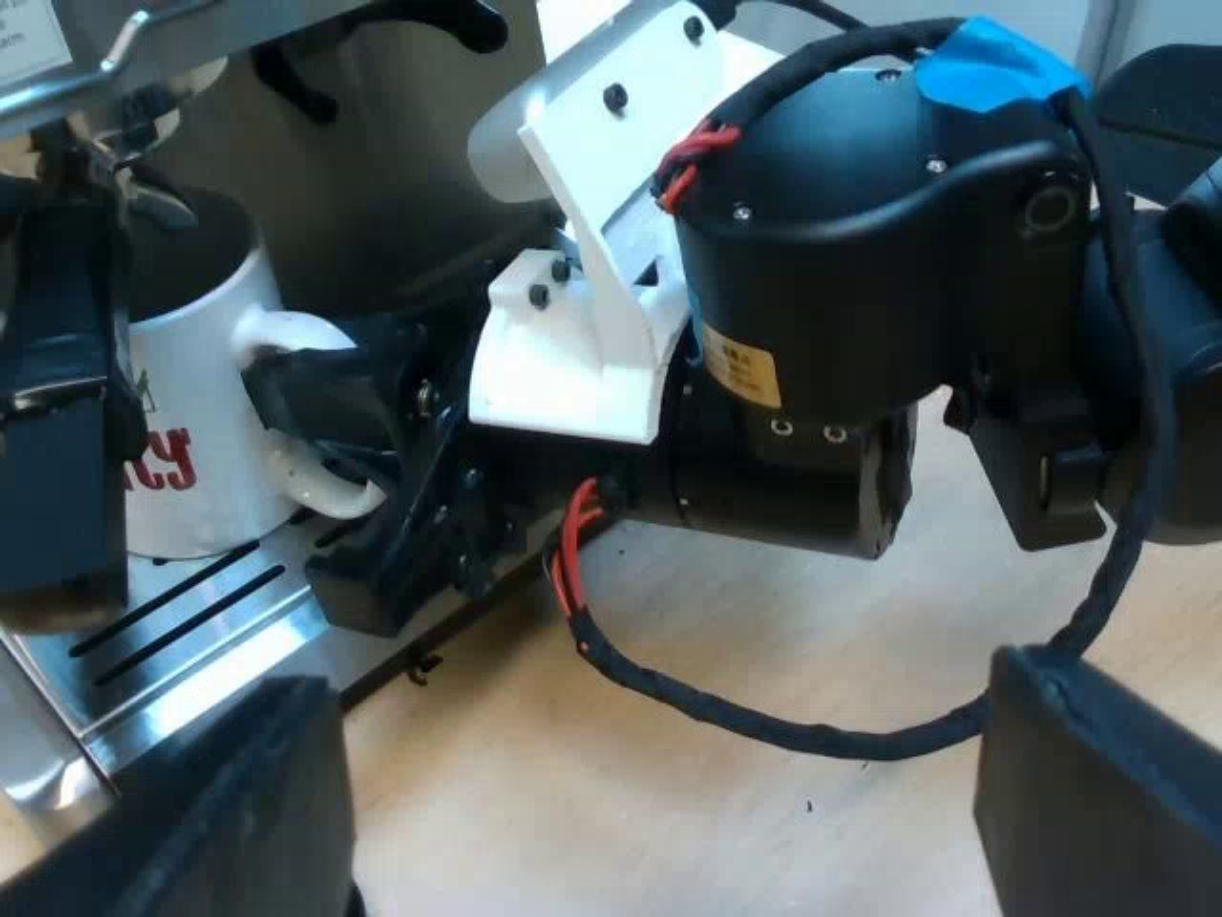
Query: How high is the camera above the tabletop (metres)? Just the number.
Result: 0.341
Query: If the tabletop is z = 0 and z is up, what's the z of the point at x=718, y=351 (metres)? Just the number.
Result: 0.196
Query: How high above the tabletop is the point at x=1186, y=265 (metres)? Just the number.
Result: 0.207
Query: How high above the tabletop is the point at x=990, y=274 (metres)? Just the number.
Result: 0.216
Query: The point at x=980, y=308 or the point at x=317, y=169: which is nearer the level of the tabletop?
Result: point at x=317, y=169
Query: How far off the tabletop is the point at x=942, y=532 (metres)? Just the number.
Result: 0.000
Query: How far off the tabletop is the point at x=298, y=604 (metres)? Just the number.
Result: 0.055
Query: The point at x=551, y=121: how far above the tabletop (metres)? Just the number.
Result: 0.225
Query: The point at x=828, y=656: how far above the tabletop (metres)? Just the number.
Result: 0.000
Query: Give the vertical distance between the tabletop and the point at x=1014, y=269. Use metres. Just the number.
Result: 0.217
